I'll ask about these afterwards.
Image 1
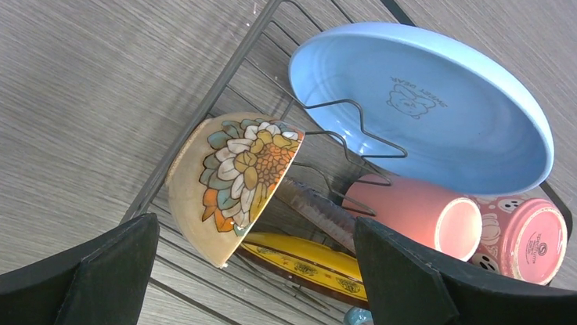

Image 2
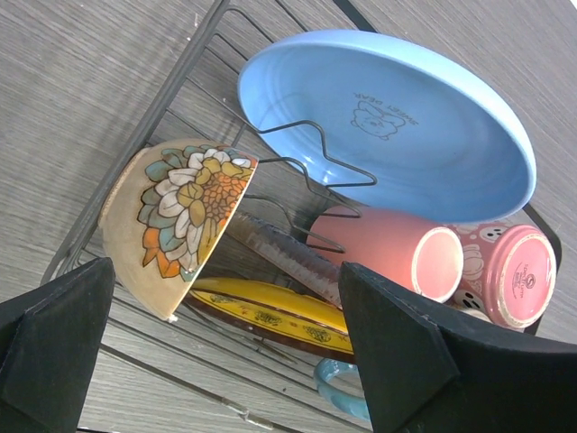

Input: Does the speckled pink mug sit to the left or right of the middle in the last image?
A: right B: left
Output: A
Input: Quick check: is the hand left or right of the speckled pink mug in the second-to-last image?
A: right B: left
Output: B
